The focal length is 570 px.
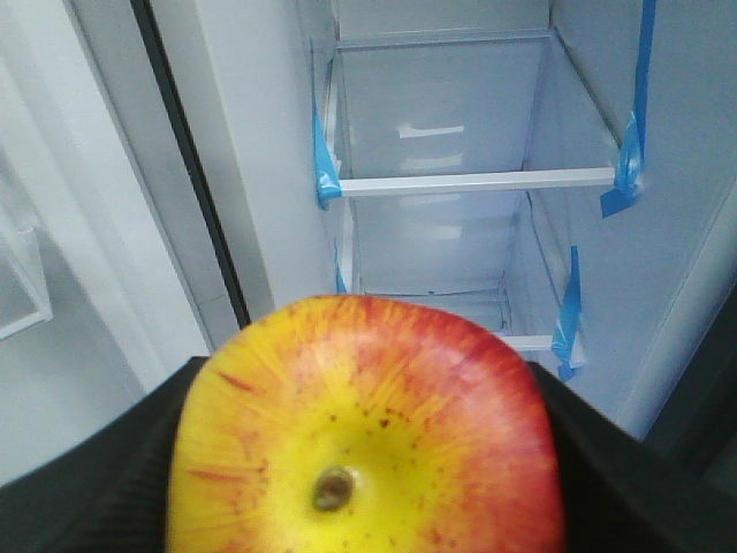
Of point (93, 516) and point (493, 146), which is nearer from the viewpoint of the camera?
point (93, 516)

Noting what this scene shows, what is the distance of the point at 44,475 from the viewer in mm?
72

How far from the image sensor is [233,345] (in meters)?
0.095

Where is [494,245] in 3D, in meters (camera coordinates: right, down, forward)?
(0.212, -0.021, 0.942)

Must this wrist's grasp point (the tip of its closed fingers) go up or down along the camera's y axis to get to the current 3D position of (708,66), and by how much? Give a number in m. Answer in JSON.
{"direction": "up", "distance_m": 0.155}

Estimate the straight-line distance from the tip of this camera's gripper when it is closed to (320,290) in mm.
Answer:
355

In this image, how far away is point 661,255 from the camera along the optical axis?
43.7 centimetres

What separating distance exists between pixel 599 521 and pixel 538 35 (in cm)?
75.3

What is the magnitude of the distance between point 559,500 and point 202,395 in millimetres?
57

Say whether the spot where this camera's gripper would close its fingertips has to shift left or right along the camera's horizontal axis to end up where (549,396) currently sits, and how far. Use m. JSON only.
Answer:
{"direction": "right", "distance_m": 0.031}

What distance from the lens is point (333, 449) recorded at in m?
0.085

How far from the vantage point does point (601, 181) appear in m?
0.468

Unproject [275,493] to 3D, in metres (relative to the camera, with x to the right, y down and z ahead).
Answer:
(-0.013, 0.033, 0.081)

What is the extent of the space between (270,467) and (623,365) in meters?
0.504

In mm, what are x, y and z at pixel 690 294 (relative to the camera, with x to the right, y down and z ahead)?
(232, 26, 409)

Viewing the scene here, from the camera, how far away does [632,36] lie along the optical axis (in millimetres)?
470

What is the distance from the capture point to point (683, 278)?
40.8cm

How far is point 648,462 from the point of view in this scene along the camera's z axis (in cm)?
7.9

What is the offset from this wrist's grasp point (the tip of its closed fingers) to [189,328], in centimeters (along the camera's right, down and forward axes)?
(-8.5, 0.3, 14.9)

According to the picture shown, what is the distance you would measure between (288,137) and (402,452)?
298mm

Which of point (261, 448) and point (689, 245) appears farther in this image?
point (689, 245)

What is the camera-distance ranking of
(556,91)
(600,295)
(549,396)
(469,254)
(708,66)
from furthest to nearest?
(469,254) > (556,91) > (600,295) > (708,66) > (549,396)

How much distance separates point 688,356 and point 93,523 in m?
0.474

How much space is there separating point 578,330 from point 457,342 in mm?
580

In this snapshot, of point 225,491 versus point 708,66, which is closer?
point 225,491

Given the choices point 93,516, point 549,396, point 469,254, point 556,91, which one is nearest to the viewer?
point 93,516

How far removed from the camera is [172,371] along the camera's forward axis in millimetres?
266
